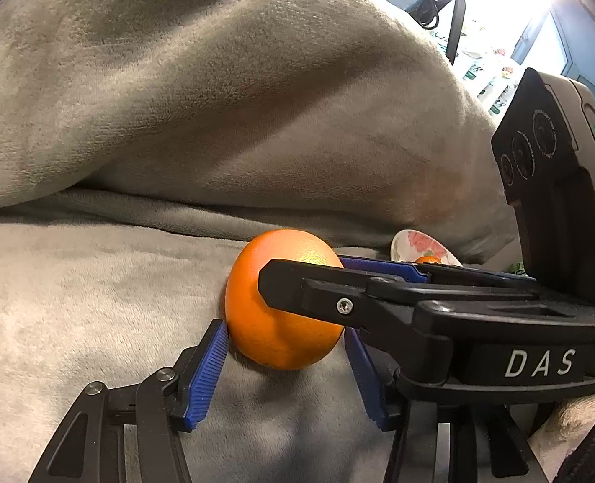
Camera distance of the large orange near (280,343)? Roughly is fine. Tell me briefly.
Its depth is about 4in.
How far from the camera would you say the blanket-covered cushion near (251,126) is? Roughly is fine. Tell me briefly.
Somewhere near 5in.
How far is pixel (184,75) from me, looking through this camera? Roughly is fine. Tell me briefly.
3in from the camera.
